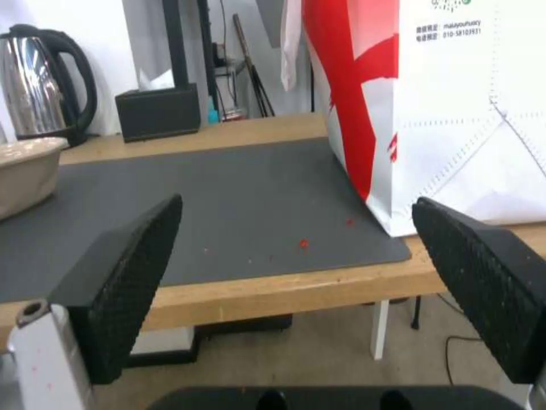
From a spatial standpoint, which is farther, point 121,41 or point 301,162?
point 121,41

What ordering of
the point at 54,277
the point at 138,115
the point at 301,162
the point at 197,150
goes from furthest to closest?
the point at 138,115, the point at 197,150, the point at 301,162, the point at 54,277

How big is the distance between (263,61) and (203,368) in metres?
2.248

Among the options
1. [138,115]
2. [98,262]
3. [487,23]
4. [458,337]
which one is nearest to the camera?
[98,262]

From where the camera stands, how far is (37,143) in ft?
1.600

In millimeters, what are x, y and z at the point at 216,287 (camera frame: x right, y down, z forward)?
(-55, 59, 260)

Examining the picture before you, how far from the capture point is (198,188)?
0.451m

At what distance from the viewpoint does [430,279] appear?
25.4cm

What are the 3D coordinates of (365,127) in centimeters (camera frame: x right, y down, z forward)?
(9.9, -6.3, 30.0)

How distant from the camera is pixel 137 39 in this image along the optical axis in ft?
2.675

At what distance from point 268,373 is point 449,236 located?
1.159 meters

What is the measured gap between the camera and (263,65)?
274.9 centimetres

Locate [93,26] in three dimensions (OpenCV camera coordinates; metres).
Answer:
(-0.512, -0.375, 0.761)

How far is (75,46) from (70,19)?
0.091m

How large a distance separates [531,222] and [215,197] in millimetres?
388

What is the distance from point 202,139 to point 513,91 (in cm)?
61.1

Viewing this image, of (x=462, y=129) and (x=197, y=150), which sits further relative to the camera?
(x=197, y=150)

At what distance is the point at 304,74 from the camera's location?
9.076 feet

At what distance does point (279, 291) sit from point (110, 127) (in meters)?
0.826

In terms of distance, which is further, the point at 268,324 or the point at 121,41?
the point at 268,324

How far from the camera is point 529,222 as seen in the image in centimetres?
29.2

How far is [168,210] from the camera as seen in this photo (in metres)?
0.108

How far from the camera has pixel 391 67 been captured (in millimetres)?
265
